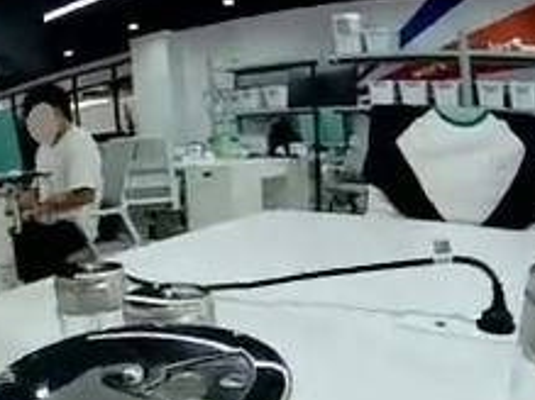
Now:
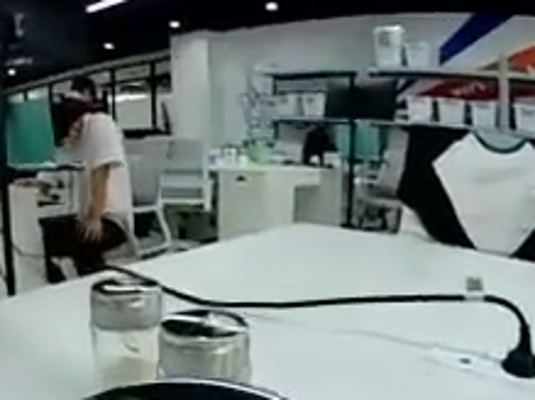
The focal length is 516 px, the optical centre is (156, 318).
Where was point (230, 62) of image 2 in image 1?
[191, 60]
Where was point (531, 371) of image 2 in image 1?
[507, 327]
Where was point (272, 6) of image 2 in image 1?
[229, 2]
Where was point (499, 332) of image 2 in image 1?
[472, 293]
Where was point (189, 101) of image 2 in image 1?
[151, 102]
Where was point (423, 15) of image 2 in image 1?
[381, 1]
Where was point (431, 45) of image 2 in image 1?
[390, 29]
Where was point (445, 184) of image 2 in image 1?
[410, 160]
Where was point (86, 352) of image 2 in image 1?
hidden
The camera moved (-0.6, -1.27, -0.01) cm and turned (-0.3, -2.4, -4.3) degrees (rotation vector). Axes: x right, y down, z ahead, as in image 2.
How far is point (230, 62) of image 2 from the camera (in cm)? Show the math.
In image 1: (191, 60)
Lens distortion: too large to triangulate
Estimated depth ≈ 567.8 cm
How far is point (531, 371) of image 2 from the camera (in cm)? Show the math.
In image 1: (507, 327)
Lens distortion: too large to triangulate
Estimated depth ≈ 34.6 cm
